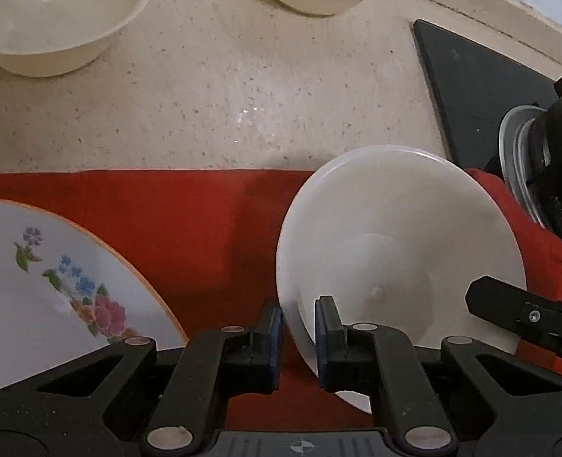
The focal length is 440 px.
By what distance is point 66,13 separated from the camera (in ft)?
0.762

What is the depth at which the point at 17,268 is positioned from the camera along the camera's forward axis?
0.141 meters

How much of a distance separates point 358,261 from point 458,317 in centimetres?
5.6

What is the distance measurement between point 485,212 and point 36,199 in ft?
0.690

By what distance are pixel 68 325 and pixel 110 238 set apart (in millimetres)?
50

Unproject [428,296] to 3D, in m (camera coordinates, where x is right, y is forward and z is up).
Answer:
(0.072, 0.206, -0.034)

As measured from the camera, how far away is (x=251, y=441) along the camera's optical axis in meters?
0.061

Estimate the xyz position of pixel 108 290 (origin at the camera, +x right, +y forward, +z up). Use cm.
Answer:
(-6.1, 14.7, -2.2)

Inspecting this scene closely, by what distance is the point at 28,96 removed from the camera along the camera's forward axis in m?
0.205

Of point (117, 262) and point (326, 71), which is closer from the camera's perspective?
point (117, 262)

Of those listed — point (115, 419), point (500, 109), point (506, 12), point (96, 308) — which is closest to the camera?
point (115, 419)

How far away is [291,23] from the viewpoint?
29.7 centimetres

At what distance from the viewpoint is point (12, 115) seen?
197mm

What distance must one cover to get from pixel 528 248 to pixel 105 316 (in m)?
0.233

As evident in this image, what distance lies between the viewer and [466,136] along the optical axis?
0.976 feet

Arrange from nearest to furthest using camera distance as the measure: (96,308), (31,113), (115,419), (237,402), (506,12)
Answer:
(115,419) < (96,308) < (237,402) < (31,113) < (506,12)

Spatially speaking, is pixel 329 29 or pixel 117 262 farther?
pixel 329 29

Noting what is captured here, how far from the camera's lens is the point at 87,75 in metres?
0.222

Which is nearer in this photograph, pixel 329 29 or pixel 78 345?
pixel 78 345

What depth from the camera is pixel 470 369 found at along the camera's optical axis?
80 mm

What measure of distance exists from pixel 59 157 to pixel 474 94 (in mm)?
311

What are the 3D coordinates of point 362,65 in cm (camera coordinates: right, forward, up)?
(5.9, 30.1, 11.9)
